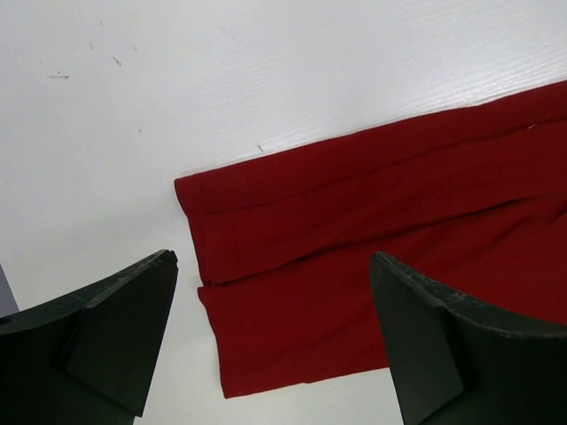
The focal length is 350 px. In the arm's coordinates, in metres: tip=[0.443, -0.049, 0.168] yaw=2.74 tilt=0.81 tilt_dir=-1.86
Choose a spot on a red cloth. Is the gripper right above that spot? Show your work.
Red cloth: pixel (457, 192)
Going straight down, the gripper lands at: (299, 222)
Offset right in the picture: about 0.125 m
Offset up in the picture: about 0.024 m
Picture right, in the arm's axes = (cos(yaw), sin(yaw)) = (cos(2.74), sin(2.74)) = (-0.920, 0.391)
Picture up, in the arm's axes = (-sin(yaw), cos(yaw)) = (-0.391, -0.920)
Move = offset right * picture right + offset up * picture up = 0.125 * (-0.920, 0.391) + 0.024 * (-0.391, -0.920) = (-0.124, 0.027) m
New position = tip + move = (0.443, -0.049) + (-0.124, 0.027) = (0.319, -0.022) m
Distance to move = sqrt((-0.124)^2 + 0.027^2) = 0.127 m
Lined up (within 0.02 m)? 0.127 >= 0.02, so no
